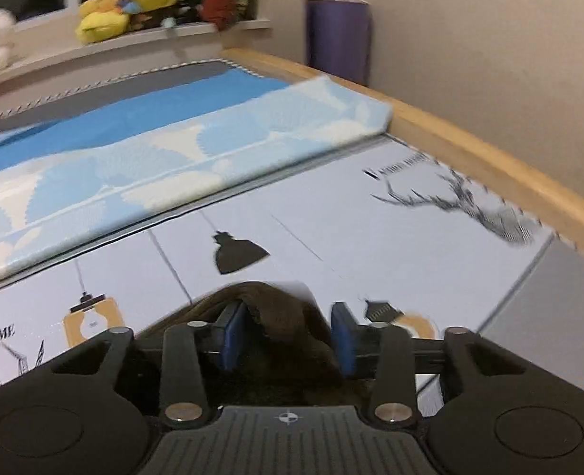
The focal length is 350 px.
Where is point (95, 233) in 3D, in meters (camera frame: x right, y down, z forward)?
(-0.237, -0.003, 0.384)

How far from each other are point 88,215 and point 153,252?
0.127 metres

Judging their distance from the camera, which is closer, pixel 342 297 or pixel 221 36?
pixel 342 297

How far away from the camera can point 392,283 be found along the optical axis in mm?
342

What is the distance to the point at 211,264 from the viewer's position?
0.359 meters

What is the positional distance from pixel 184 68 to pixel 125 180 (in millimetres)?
681

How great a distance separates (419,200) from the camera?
1.481ft

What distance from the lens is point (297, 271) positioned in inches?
13.92

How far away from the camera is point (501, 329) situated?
0.292m

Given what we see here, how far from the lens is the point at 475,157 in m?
0.483

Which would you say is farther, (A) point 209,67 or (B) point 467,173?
(A) point 209,67

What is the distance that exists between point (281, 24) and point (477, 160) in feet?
2.964

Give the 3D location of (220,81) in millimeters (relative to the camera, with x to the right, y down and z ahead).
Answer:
(-189, -414, 869)

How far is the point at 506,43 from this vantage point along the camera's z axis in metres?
0.669

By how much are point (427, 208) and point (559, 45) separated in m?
0.612

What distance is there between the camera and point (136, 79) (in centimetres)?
91.1

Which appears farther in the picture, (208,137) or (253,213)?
(208,137)

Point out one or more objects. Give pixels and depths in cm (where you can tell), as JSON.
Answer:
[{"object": "wooden bed rail", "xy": [507, 173], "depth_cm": 44.5}, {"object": "purple roll", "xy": [338, 39], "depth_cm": 94.8}, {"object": "pants", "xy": [288, 311]}]
